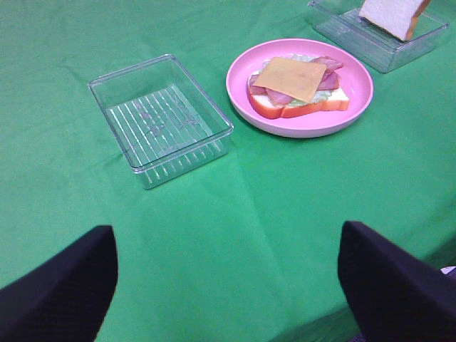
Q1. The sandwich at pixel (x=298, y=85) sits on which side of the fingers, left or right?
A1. right

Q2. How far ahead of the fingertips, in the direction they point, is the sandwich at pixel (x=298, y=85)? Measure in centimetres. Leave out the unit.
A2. 40.5

